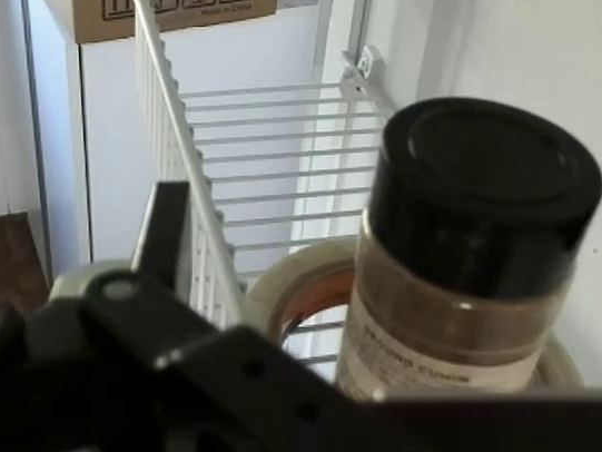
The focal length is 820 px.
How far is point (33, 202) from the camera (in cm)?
158.4
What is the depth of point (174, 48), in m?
1.030
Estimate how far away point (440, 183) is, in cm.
16.7
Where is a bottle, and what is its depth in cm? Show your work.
Position in the image: (485, 193)
Endpoints: (361, 234), (566, 284)
Size in pixels = √((566 - 361)² + (284 - 234)²) = 211 px
Actual size ≈ 4.3 cm
Distance = focal length · actual size / size in pixels = 820 · 4.3 / 211 = 16.7 cm
